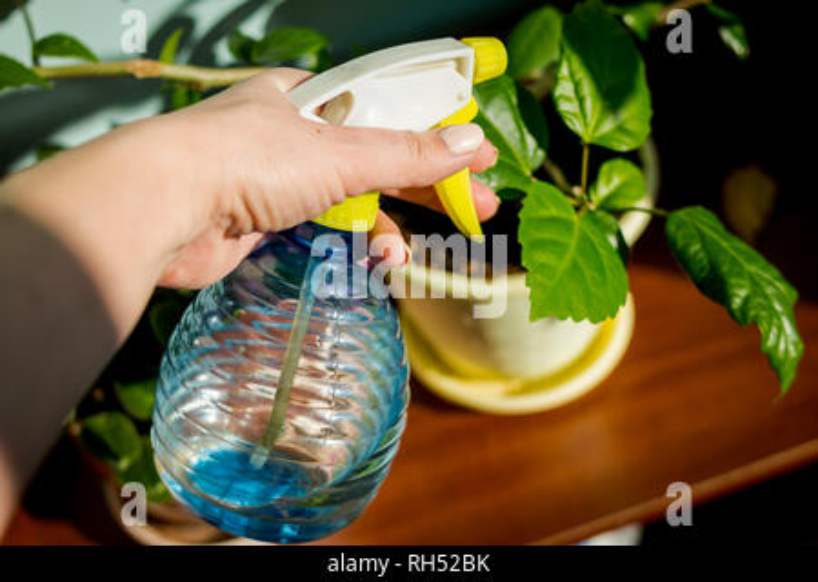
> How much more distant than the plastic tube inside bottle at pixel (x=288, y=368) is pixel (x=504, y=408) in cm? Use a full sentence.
The depth of pixel (x=504, y=408) minus the depth of the plastic tube inside bottle at pixel (x=288, y=368) comes out to 12.6 cm.
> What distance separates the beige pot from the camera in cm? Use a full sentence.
In this image, the depth of the beige pot is roughly 58.0 cm.
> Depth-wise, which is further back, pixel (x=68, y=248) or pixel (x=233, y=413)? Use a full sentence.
Given pixel (x=68, y=248) and pixel (x=233, y=413), the farther one from the lens is pixel (x=233, y=413).
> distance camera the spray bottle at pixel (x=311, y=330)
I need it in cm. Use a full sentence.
The depth of the spray bottle at pixel (x=311, y=330) is 54.1 cm.
